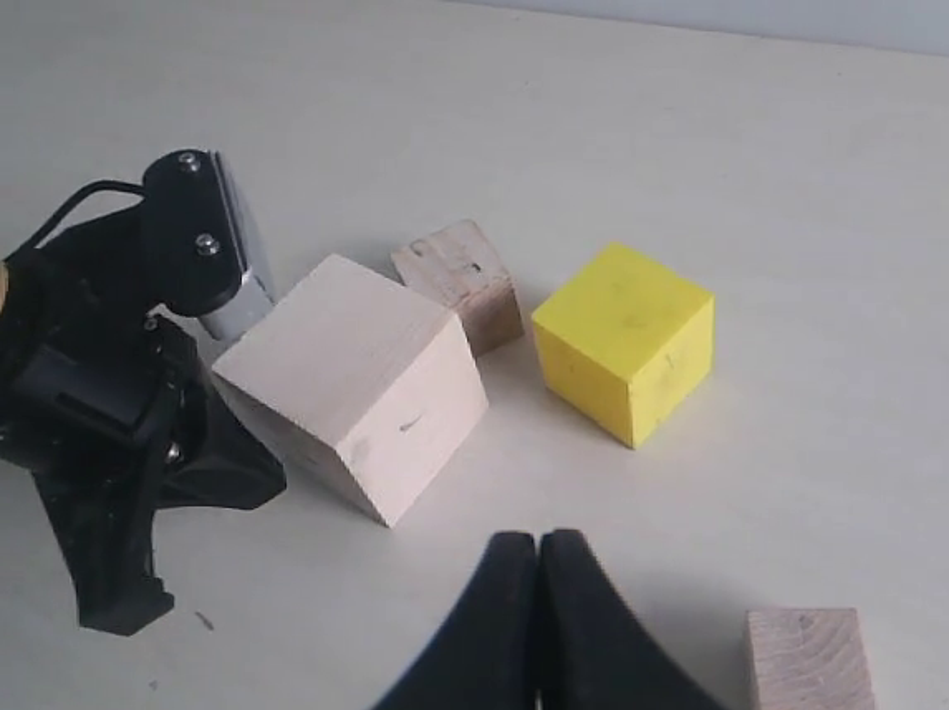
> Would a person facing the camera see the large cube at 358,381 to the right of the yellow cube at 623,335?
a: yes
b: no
a
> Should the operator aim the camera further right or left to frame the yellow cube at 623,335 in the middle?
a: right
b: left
a
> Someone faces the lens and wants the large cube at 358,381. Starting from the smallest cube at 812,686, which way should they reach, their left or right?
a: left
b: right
b
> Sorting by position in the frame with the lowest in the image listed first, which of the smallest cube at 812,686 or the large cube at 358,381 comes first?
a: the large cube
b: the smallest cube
b
